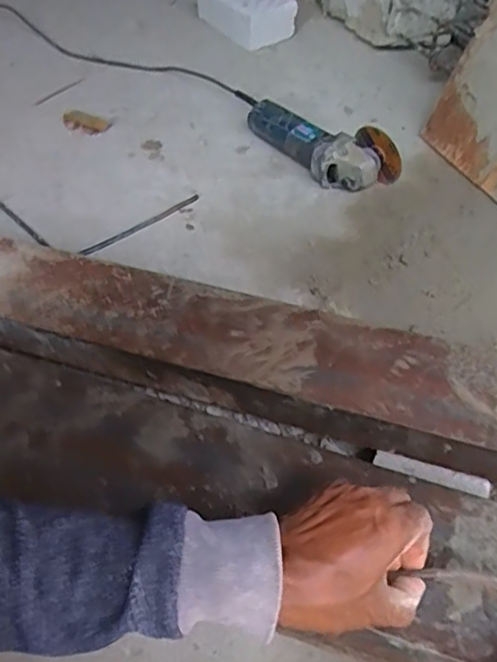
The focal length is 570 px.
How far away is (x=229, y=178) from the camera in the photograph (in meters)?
0.90

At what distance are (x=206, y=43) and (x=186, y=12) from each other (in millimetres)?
132

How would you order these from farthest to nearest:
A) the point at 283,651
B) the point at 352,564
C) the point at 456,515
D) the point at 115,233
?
the point at 115,233, the point at 283,651, the point at 456,515, the point at 352,564

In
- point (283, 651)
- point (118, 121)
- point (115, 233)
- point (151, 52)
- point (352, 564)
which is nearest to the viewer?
point (352, 564)

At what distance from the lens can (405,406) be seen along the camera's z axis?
0.55 m

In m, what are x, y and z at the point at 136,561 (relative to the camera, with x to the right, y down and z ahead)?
(-0.059, 0.122, 0.303)

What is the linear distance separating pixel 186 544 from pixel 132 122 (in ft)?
2.82

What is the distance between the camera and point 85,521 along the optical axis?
31.8 centimetres

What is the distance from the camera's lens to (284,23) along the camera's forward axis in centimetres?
114.5

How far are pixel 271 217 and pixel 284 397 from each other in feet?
1.19

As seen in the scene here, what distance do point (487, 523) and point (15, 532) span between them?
329 millimetres

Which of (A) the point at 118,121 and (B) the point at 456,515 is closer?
(B) the point at 456,515

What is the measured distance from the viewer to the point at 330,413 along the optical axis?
1.833ft

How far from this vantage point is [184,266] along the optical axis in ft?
2.55

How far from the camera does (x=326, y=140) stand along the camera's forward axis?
86.3cm

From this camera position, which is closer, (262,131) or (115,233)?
(115,233)

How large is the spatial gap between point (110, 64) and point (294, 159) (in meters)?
0.48

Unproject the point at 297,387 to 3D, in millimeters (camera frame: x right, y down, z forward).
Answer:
(48, 56, 566)

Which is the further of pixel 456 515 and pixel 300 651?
pixel 300 651

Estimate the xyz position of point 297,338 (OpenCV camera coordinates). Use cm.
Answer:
(5.1, 0.8, 59.9)

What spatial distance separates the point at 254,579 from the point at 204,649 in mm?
247

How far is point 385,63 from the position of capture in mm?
1123

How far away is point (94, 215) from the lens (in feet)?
2.70
